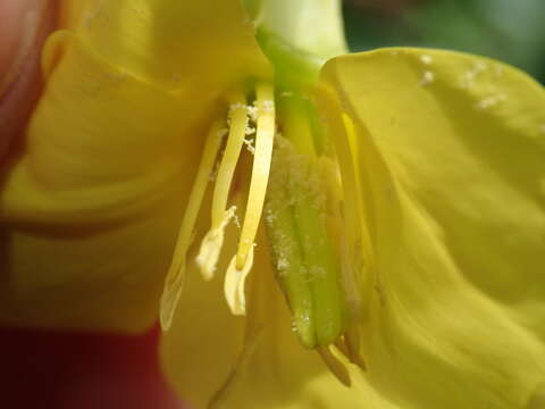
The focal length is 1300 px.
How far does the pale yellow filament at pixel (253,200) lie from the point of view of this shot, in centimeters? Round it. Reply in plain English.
Close to 6 centimeters.
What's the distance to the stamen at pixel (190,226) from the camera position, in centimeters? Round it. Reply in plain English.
Estimated at 6 centimeters.
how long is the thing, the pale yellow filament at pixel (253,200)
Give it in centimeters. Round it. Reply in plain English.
About 1 centimeter, I think.
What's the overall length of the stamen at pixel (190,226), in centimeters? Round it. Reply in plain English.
1 centimeter end to end.
